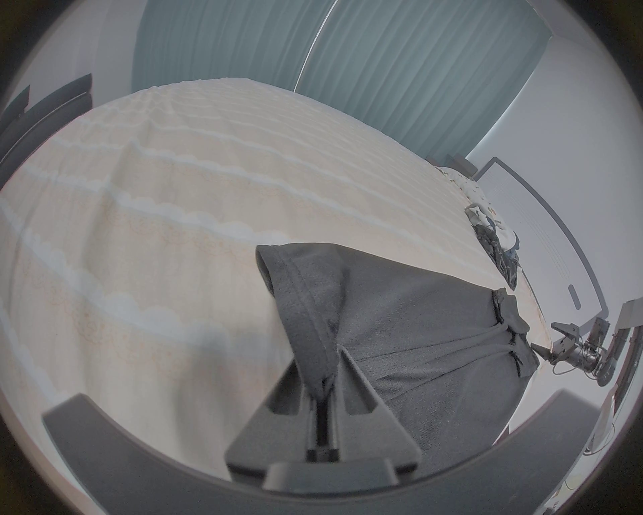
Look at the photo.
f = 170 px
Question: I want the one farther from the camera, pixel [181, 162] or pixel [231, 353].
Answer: pixel [181, 162]

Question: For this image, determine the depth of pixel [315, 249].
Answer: 13.2 centimeters

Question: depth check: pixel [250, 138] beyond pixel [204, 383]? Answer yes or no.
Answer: yes

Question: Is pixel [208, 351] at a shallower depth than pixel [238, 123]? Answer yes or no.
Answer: yes

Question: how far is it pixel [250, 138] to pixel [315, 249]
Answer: 20.6 centimeters

